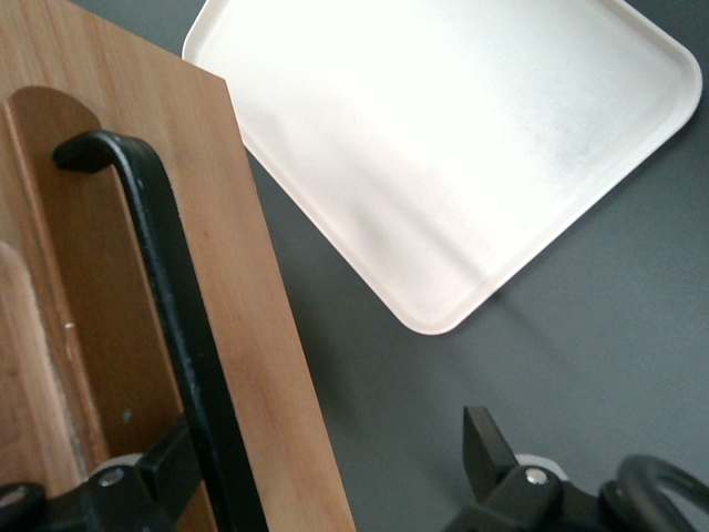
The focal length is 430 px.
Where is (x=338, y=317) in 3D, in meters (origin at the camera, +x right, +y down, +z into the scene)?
(-0.019, 0.047, 0.395)

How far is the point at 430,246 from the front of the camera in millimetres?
353

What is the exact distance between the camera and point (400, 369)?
0.375 metres

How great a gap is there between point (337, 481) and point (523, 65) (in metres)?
0.305

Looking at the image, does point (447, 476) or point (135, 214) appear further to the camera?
point (447, 476)

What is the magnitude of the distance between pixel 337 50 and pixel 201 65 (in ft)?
0.501

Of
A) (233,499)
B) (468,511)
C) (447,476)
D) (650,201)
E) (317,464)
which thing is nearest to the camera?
(468,511)

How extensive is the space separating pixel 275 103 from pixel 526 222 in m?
0.249

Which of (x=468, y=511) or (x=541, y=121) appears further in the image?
(x=541, y=121)

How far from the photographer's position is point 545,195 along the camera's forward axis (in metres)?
0.315

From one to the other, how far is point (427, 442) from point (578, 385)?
135 millimetres

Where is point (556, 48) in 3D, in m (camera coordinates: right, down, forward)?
(0.141, -0.157, 0.303)

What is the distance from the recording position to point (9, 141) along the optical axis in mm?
122

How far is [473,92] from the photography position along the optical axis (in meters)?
0.328

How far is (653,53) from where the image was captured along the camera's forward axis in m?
0.281

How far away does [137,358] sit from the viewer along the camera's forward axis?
0.140 metres

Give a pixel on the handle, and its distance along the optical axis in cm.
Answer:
(166, 278), 11.5 cm

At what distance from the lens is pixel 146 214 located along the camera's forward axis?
0.379ft
